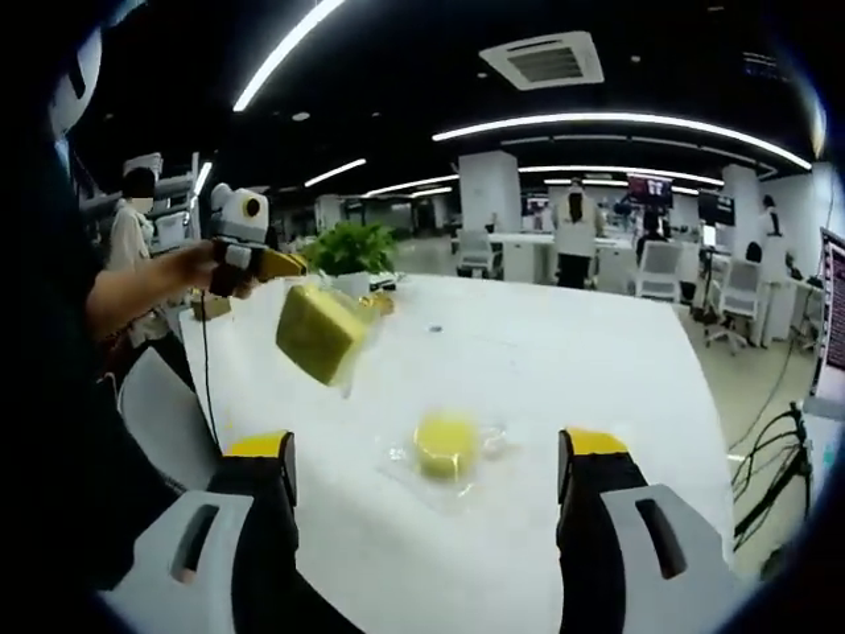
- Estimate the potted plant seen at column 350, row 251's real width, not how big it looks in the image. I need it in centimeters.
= 28
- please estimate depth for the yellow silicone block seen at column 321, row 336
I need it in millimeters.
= 241
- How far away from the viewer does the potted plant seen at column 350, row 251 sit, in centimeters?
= 99
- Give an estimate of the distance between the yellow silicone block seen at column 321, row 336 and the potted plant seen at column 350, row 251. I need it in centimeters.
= 81
